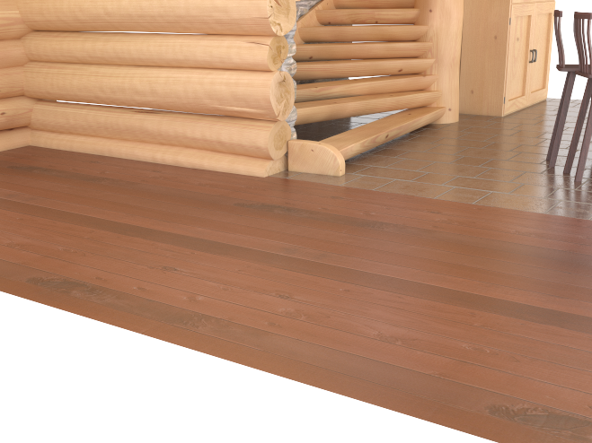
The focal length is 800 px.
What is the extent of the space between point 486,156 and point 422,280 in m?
3.51

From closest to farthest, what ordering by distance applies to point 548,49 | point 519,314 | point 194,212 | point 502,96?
1. point 519,314
2. point 194,212
3. point 502,96
4. point 548,49

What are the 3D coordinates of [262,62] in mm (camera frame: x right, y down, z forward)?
(-276, -1313, 6592)

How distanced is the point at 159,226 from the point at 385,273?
68.0 inches

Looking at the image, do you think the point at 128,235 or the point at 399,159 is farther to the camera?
the point at 399,159

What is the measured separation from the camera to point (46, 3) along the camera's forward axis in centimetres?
772

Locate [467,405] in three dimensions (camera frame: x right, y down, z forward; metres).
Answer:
(0.65, 0.70, 3.06)

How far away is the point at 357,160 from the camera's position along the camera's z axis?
7.45 m

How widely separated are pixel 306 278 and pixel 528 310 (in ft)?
3.87

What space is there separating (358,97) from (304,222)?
3.42 meters

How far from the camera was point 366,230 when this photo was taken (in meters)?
5.30

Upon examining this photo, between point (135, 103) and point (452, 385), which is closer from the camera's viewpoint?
point (452, 385)

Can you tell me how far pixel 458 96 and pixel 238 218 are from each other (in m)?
4.79

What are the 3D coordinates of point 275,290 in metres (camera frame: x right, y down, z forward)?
(-0.11, 0.37, 4.23)

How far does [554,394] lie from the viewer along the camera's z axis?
3.15m

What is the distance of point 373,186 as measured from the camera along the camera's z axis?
6491 mm

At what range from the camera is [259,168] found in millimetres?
6860

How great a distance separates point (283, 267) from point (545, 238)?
173 centimetres

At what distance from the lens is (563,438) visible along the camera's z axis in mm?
2840

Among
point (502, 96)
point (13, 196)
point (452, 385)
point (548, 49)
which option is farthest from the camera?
point (548, 49)

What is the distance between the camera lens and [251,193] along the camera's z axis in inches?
248

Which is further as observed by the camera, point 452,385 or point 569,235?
point 569,235

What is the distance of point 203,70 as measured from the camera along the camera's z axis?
7.03m
